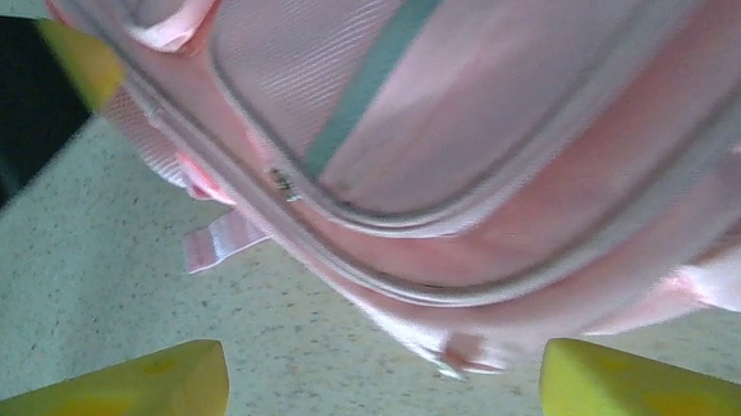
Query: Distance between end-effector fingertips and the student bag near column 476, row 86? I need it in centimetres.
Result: 8.4 cm from the fingertips.
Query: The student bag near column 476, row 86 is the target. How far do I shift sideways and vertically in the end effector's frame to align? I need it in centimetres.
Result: The gripper should go 2.7 cm right and 3.3 cm up.
